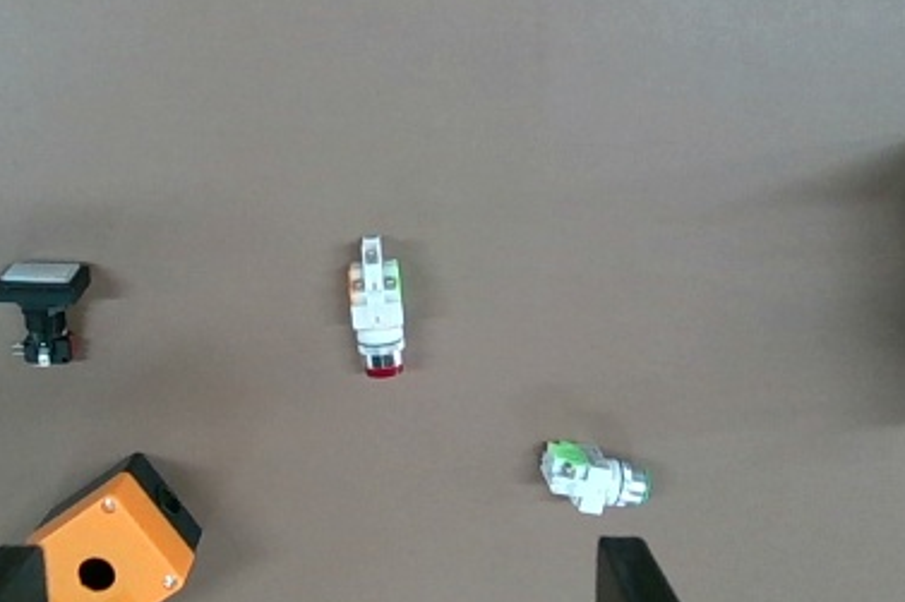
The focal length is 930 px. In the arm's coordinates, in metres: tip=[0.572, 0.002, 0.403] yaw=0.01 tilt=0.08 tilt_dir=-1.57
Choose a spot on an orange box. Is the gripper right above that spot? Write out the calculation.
Orange box: at (121, 543)
Going straight down, the gripper lands at: (370, 203)
Offset right in the image ~ -0.147 m
Offset up in the image ~ -0.186 m
Image right, in the arm's axes = (cos(yaw), sin(yaw)) = (cos(0.01), sin(0.01)) = (1.000, 0.010)
Image up, in the arm's axes = (-sin(yaw), cos(yaw)) = (-0.010, 1.000)
Move = offset right * image right + offset up * image up = -0.147 * (1.000, 0.010) + (-0.186) * (-0.010, 1.000) = (-0.145, -0.187) m
Goal = tip + move = (0.572, 0.002) + (-0.145, -0.187) = (0.427, -0.185) m
Distance to move = sqrt((-0.145)**2 + (-0.187)**2) = 0.237 m
Lined up (within 0.02 m)? 0.237 >= 0.02, so no
